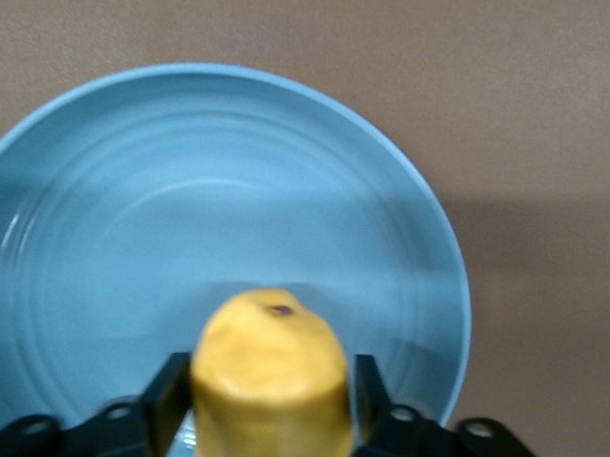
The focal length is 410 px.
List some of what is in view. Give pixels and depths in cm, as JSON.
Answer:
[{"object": "potato", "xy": [268, 376], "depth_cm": 13.1}]

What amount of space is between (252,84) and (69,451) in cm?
11.8

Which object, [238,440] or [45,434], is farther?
[238,440]

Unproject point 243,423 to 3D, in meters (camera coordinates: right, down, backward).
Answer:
(-0.020, 0.063, -0.130)

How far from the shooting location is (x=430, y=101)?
0.16 metres

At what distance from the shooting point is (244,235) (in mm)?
165

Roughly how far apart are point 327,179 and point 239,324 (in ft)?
0.21

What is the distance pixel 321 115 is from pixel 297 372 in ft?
0.28

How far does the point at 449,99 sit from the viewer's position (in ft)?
0.52

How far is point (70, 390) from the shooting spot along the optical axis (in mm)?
176

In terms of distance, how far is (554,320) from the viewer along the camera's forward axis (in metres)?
0.18

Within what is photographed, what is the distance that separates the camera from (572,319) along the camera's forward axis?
176 mm

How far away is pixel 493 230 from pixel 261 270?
0.10 m

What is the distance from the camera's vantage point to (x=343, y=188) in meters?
0.16

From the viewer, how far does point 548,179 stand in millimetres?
164

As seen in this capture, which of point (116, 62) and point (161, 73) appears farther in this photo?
point (116, 62)

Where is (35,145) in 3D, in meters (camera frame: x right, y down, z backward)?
(-0.094, -0.029, -0.140)

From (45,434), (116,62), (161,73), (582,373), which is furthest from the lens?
(582,373)
